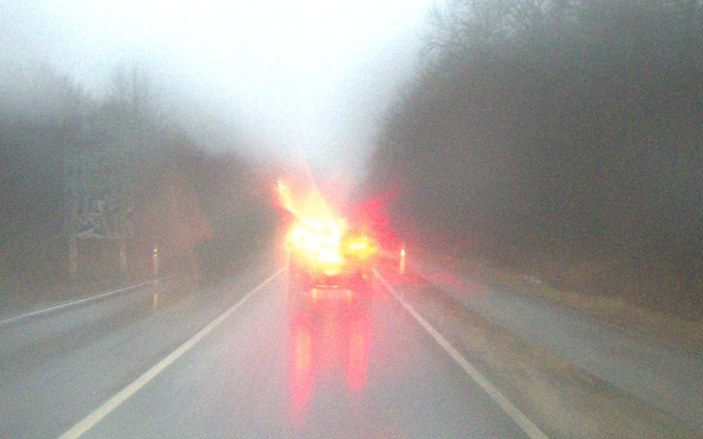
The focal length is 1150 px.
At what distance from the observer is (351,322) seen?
22866mm

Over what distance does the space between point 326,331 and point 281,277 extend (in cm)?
138

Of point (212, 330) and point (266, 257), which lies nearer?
point (212, 330)

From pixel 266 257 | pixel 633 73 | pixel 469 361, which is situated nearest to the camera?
pixel 469 361

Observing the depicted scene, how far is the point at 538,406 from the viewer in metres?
9.45

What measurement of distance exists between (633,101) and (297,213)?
17331 millimetres

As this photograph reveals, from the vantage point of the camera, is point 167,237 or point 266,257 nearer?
point 266,257

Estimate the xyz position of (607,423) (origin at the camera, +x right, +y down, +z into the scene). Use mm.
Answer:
(2110, 1602, 9421)

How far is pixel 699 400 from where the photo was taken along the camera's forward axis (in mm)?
10320

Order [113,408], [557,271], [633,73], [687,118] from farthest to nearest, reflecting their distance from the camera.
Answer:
[557,271]
[633,73]
[687,118]
[113,408]

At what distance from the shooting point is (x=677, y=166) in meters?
31.4

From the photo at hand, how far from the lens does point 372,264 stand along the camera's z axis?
22.9 meters

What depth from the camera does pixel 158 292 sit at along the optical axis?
38864 mm

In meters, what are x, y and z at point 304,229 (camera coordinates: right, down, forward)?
(-0.93, 0.20, 22.81)

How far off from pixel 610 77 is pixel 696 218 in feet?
22.6

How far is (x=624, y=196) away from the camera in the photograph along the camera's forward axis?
123 ft

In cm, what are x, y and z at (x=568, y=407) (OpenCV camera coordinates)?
(193, 159, 1016)

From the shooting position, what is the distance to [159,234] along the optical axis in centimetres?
3883

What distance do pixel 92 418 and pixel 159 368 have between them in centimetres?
307

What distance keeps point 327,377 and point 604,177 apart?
2290 centimetres

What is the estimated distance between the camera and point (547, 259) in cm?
5194

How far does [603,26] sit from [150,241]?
16353mm

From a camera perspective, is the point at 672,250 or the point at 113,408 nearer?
the point at 113,408
